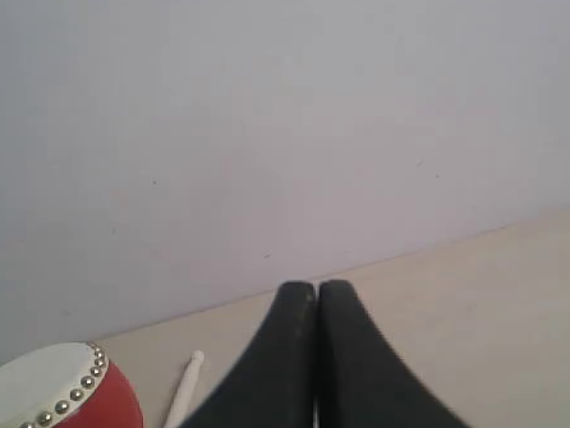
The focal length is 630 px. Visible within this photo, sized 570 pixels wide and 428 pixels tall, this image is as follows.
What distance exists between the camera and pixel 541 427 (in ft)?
1.365

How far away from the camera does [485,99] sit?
0.636 metres

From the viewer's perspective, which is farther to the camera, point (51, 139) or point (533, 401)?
point (51, 139)

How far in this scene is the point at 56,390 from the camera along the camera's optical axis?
17.79 inches

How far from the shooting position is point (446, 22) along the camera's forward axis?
23.83 inches

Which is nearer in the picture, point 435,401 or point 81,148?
point 435,401

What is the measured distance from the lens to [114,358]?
695 mm

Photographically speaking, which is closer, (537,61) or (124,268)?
(537,61)

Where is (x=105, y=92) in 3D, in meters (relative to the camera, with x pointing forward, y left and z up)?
(0.650, 0.185, 0.125)

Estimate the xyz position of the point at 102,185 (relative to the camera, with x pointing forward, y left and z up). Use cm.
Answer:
(69.4, 19.7, 3.1)

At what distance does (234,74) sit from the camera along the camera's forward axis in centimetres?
63.6

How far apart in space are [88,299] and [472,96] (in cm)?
48.6

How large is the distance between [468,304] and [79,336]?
45.8 centimetres

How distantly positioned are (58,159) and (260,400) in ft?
2.149

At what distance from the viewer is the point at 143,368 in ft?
2.150

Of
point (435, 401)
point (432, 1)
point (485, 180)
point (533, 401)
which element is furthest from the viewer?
point (485, 180)

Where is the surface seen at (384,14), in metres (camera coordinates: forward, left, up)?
(0.604, -0.098, 0.197)

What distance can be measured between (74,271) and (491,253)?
0.459 meters

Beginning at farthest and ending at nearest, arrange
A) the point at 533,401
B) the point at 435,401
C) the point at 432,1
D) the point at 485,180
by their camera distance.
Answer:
the point at 485,180 > the point at 432,1 > the point at 533,401 > the point at 435,401

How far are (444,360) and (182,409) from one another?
228 mm

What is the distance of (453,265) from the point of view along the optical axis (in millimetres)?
641

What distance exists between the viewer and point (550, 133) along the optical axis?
648mm
